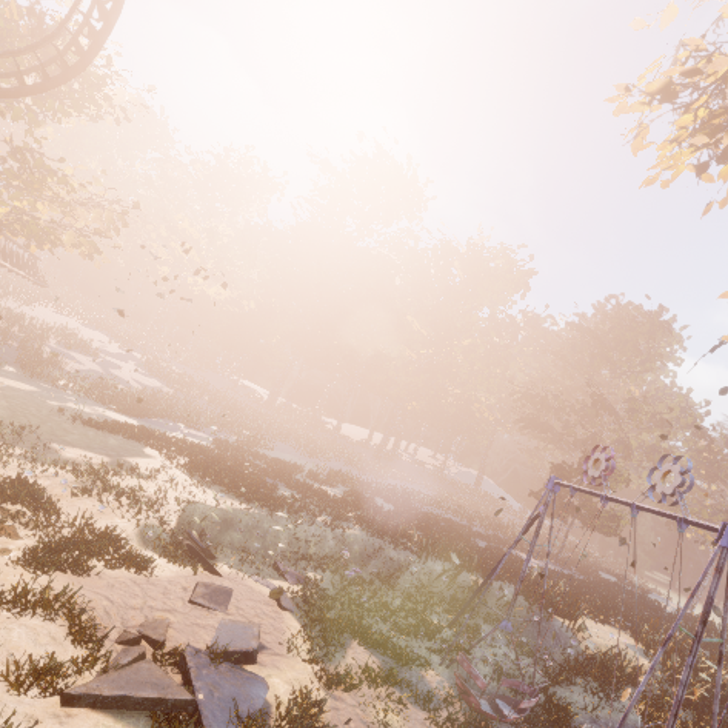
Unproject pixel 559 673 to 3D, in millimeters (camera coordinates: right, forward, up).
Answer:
(6490, 15338, -10260)

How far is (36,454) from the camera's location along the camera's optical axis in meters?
17.6

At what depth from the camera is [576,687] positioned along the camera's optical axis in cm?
1502

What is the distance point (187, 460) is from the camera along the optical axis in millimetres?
24813

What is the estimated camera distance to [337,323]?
61.3 m

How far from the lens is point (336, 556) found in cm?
2072

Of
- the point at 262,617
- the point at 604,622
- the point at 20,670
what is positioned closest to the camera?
the point at 20,670

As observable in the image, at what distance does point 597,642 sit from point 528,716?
814 cm

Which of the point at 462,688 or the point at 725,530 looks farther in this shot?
the point at 462,688

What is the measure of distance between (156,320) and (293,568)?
52.0 m

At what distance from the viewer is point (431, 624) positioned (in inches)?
644

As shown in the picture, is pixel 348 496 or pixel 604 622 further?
pixel 348 496

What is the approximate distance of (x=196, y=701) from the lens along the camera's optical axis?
8096 mm

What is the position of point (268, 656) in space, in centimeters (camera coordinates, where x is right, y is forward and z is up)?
(-214, 1075, -664)

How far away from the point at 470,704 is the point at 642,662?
1110cm

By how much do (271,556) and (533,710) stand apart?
9.77m

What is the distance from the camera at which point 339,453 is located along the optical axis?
5731cm

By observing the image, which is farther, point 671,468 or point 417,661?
point 417,661

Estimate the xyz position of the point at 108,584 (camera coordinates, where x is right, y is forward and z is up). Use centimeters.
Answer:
(-607, 1160, -528)

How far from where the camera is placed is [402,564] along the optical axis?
68.4ft

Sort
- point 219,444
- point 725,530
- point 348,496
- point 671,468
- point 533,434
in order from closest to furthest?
point 725,530 < point 671,468 < point 348,496 < point 219,444 < point 533,434

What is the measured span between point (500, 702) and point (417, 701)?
8.32 ft

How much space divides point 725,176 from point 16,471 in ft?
92.5
